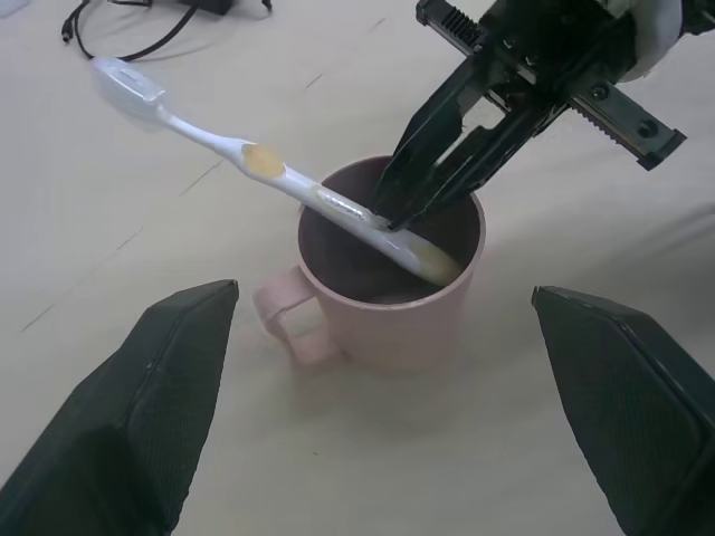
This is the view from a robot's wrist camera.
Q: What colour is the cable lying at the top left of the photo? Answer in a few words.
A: Black.
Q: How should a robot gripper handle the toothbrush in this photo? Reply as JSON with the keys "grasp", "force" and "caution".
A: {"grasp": "pinch the handle across its narrow width", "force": "light but firm enough to stop it slipping", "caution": "avoid squeezing the head end or knocking over the container it leans in"}
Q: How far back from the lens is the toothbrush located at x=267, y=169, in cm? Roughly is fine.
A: 20 centimeters
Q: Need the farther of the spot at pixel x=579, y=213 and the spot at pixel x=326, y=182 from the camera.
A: The spot at pixel x=579, y=213
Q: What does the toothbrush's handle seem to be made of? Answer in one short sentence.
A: It seems to be made of smooth plastic.
